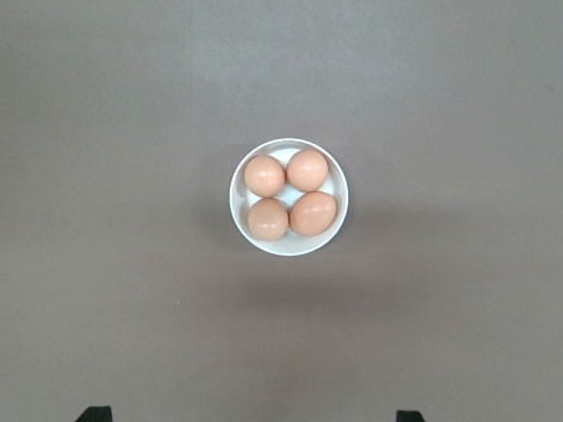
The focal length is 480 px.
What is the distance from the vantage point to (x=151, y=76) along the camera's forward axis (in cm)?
51.4

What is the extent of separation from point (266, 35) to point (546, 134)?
0.310 meters

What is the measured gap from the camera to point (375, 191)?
20.71 inches

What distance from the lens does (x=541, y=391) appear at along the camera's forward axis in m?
0.562

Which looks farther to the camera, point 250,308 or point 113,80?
point 250,308

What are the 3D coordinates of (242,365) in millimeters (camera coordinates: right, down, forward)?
(-47, 188, 574)

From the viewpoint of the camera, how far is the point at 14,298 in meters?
0.571

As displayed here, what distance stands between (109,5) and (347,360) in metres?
0.467

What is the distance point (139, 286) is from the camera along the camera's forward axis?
560 mm

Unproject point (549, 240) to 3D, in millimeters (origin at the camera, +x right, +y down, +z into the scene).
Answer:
(300, 33, 527)

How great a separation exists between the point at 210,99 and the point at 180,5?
0.314 feet

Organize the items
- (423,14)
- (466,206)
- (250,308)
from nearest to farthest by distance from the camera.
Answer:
1. (423,14)
2. (466,206)
3. (250,308)

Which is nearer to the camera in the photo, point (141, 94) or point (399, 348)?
point (141, 94)

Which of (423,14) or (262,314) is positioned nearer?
(423,14)

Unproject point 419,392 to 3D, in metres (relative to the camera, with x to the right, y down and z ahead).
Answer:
(0.169, 0.223, 0.570)

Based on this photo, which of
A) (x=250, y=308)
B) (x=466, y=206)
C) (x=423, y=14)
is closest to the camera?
(x=423, y=14)

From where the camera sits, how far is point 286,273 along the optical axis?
1.801 ft

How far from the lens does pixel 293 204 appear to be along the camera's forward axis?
0.509 meters

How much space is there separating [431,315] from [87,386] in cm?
43.1

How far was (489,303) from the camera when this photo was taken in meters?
0.545

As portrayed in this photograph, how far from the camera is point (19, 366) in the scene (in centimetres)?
58.8

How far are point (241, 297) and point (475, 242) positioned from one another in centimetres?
27.2

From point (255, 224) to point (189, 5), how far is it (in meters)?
0.230
